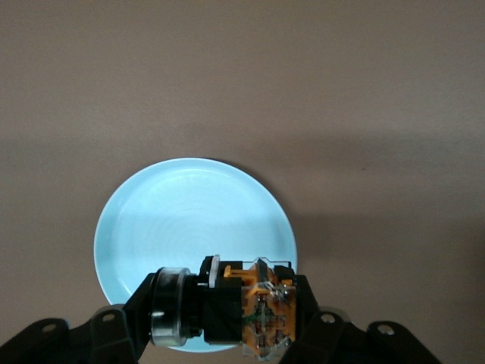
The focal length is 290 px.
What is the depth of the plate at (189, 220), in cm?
26.1
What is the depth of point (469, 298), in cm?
28.0
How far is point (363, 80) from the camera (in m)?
0.255
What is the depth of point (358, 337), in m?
0.108
